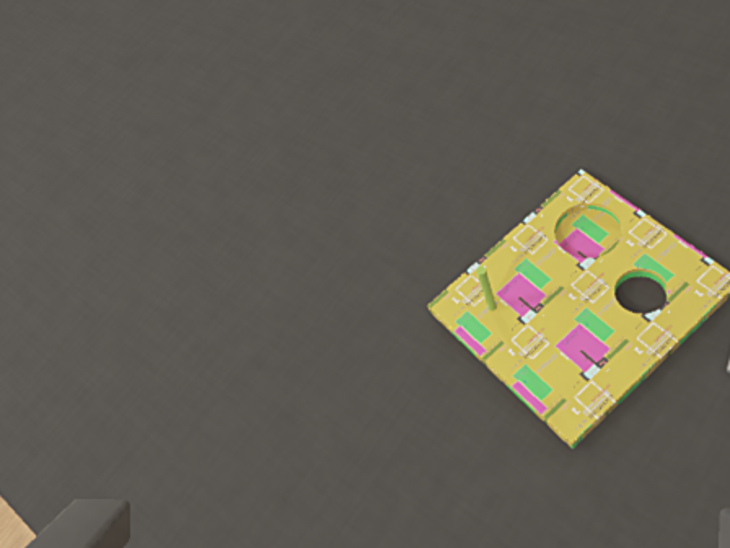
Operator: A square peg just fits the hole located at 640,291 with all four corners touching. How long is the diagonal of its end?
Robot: 3.1 cm
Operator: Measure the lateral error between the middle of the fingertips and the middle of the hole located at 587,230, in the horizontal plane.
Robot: 24.6 cm
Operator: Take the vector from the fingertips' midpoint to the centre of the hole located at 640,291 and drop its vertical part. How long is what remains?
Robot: 20.7 cm
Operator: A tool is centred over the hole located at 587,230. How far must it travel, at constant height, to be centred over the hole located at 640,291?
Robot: 5.4 cm
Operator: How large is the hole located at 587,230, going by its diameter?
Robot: 4.3 cm
